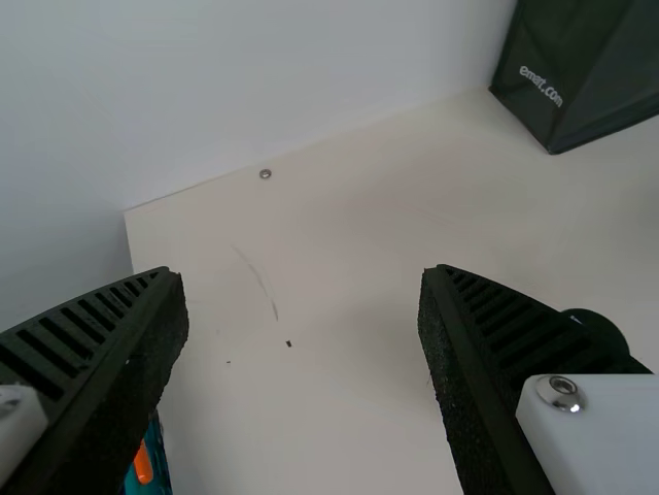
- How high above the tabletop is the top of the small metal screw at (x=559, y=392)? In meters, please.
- Its top is 0.301 meters up.
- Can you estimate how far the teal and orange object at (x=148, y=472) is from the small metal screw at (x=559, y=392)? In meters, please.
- roughly 0.301 meters
